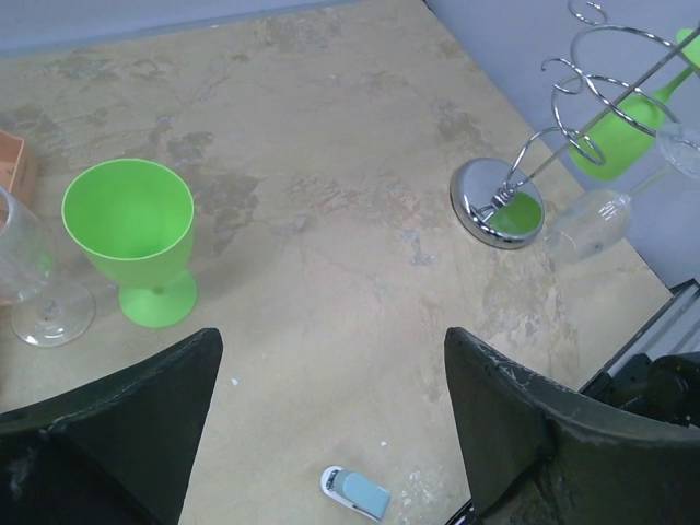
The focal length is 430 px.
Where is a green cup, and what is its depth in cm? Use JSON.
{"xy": [127, 210], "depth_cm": 34.0}
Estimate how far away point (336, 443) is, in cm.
42.4
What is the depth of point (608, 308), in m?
0.605
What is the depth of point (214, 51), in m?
0.597
